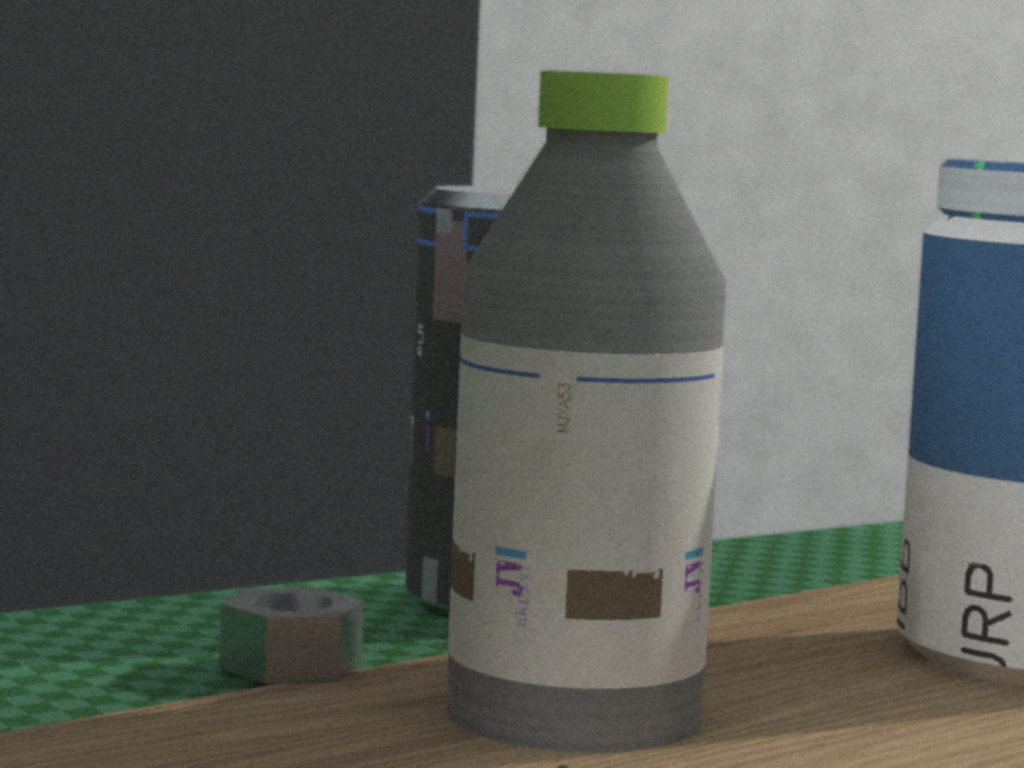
The z-distance from the camera to pixel (858, 313) is 3.321m.
The estimated depth of the nut seen at (291, 635) from the camera is 0.544m.
From the look of it, pixel (587, 574) is 0.493m from the camera.
